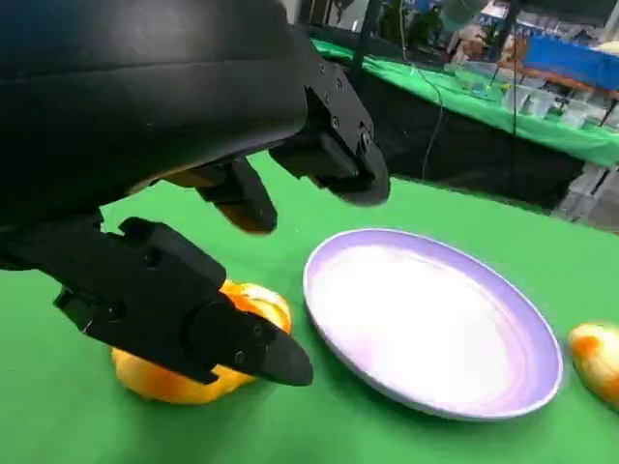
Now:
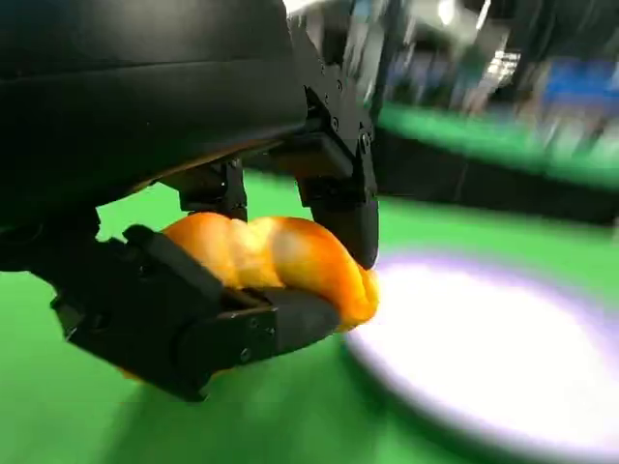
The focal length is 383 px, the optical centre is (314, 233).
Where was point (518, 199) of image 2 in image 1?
[487, 155]
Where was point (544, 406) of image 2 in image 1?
[459, 367]
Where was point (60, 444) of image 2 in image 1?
[97, 394]
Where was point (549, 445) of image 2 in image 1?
[456, 397]
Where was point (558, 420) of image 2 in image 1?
[467, 378]
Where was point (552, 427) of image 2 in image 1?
[461, 384]
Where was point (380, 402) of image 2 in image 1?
[337, 363]
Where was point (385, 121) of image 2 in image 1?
[368, 65]
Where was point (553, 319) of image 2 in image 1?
[484, 293]
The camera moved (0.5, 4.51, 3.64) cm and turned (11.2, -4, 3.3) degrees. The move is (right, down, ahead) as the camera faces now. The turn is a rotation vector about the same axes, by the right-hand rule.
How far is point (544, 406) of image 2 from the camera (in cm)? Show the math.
Same point in image 1: (459, 367)
Lens distortion: small
Corrected for the turn = (459, 367) rotated by (-11.2, 4, -3.3) degrees = (517, 454)
Shift in y = 454 − 406 = 48 px
Pixels from centre = 454 − 233 = 221 px
Depth = (focal length × move down − pixels from centre × move ahead) / shift = (383 × 4.51 − 221 × 3.64) / 48 = (1727.33 − 804.44) / 48 = 922.89 / 48 = 19.2 cm
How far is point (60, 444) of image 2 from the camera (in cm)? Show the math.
Same point in image 1: (97, 394)
Lens distortion: small
Corrected for the turn = (97, 394) rotated by (-11.2, 4, -3.3) degrees = (122, 496)
Shift in x = 122 − 60 = 62 px
Pixels from centre = 122 − 314 = -192 px
Depth = (focal length × move right − pixels from centre × move ahead) / shift = (383 × 0.5 − (-192) × 3.64) / 62 = (191.5 − (-698.88)) / 62 = 890.38 / 62 = 14.4 cm
